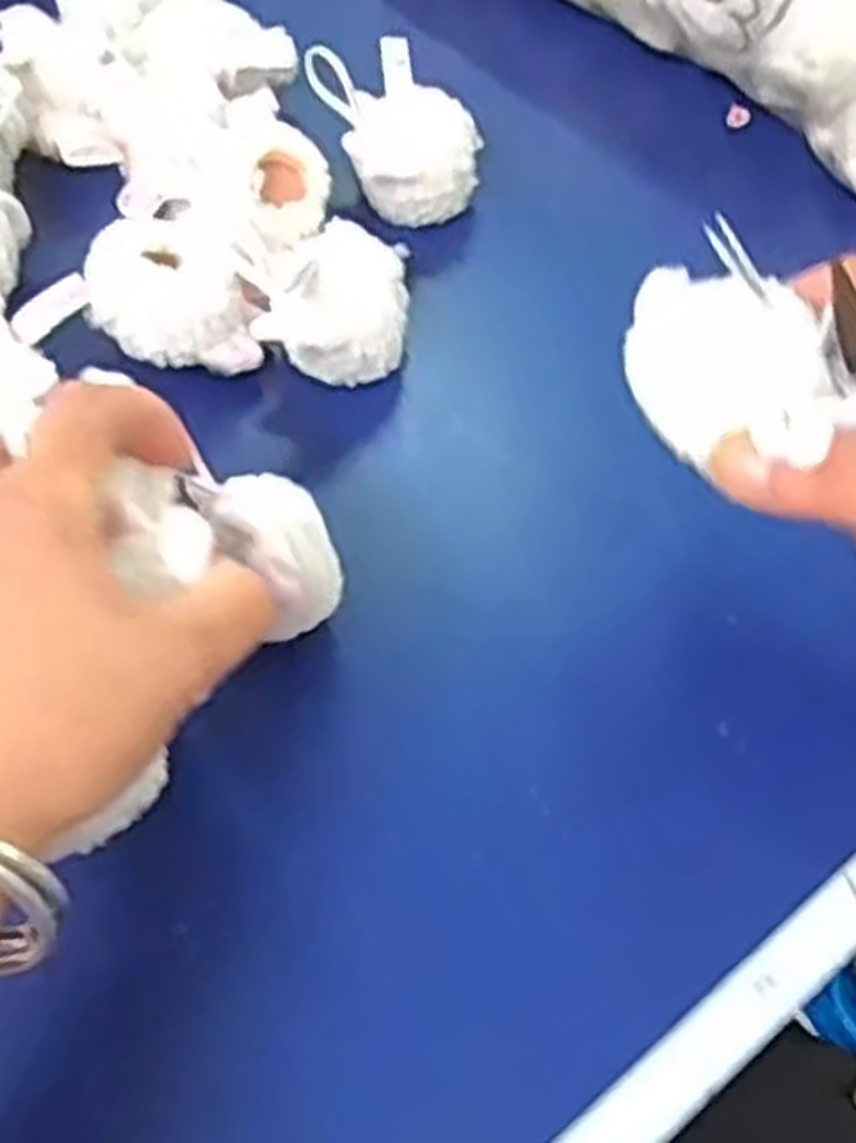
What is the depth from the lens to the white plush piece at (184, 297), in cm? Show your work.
Edge pixels: (87, 311), (259, 311)
Physical size parallel to the image plane ~ 6.5 cm
Apparent size = 259 - 87 = 172 px
Focal length ~ 1160 px
Distance = focal length * physical size / apparent size = 1160 * 6.5 / 172 = 43.8 cm
